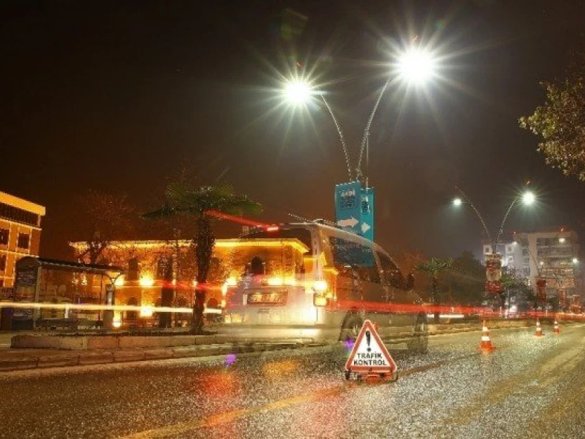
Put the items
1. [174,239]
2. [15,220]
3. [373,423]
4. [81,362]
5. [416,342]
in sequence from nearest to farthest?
[373,423], [81,362], [416,342], [174,239], [15,220]

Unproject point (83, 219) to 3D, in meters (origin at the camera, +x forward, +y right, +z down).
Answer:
(46.10, -15.86, 0.00)

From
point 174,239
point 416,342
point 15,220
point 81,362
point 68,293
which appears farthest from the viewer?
point 15,220

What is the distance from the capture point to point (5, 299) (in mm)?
22556

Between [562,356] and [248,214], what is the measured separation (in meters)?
9.01

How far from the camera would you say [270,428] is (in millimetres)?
4775

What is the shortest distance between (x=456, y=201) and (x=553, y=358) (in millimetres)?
24453

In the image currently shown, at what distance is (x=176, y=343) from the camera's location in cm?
1366

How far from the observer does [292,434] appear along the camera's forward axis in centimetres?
456

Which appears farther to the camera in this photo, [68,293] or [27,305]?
[68,293]

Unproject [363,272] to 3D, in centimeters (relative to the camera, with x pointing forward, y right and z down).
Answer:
(1280, 154, 116)

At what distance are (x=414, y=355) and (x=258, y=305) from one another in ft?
11.6

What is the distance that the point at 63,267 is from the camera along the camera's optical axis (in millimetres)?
18330

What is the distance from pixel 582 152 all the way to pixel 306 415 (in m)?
13.3

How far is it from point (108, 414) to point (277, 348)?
359 inches

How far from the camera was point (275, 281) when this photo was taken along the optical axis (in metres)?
11.5

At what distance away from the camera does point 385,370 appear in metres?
7.76

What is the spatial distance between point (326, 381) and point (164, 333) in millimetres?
7631

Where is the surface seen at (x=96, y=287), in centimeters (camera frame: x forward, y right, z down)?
(5822, -1877, 654)

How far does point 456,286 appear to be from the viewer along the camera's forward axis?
77.1 metres

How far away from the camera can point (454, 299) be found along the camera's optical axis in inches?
2951

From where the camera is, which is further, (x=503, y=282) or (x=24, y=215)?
(x=24, y=215)

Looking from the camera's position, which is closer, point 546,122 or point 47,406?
point 47,406
